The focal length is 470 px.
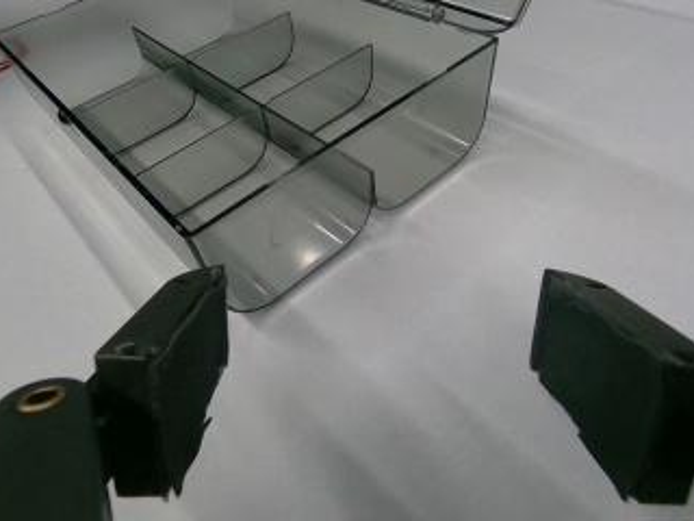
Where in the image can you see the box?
[230,131]

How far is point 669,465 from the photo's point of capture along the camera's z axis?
0.202 feet

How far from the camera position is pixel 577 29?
242mm

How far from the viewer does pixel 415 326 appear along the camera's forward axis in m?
0.14

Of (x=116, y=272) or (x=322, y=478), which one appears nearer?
(x=322, y=478)

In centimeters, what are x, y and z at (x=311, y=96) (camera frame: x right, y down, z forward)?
(-1.5, -6.8, 19.6)

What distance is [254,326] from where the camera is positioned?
0.15m

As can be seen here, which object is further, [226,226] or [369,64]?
[369,64]

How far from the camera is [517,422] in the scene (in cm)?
12.3

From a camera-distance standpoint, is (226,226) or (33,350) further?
(33,350)

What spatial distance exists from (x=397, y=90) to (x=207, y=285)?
5.99 inches

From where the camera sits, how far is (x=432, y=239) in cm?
16.4

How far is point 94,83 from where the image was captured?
9.60 inches

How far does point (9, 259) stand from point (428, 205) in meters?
0.16

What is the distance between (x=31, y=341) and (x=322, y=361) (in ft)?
0.33

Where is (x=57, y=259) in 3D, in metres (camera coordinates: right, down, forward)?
(-0.111, 0.000, 0.177)

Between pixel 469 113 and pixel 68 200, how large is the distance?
0.554 ft

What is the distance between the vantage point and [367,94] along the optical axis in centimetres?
21.5
